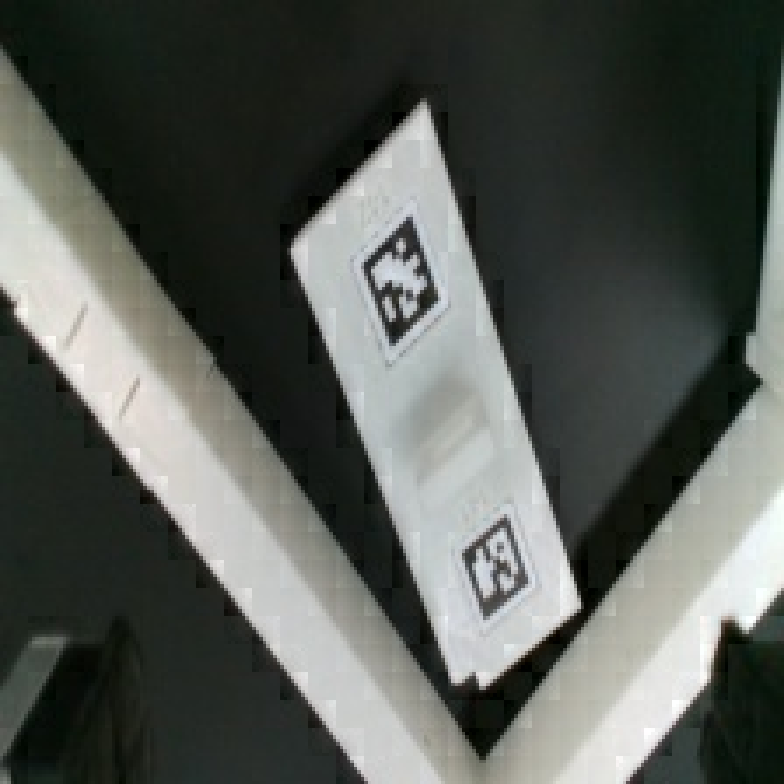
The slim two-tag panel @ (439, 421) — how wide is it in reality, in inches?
2.2 in
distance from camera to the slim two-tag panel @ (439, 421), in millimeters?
199 mm
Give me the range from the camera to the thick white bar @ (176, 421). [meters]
0.179 m
